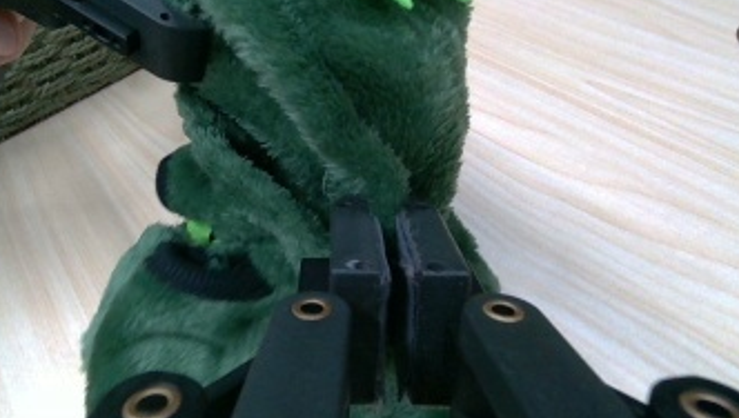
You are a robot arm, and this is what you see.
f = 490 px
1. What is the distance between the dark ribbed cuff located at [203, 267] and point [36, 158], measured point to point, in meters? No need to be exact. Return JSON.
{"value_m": 0.21}
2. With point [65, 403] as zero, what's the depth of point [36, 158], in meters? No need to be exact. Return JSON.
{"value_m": 0.09}
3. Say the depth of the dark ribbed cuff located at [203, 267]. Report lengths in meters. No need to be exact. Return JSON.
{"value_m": 0.15}
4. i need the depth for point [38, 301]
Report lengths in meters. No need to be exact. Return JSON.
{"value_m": 0.22}
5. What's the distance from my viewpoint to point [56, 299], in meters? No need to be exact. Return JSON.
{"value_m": 0.22}
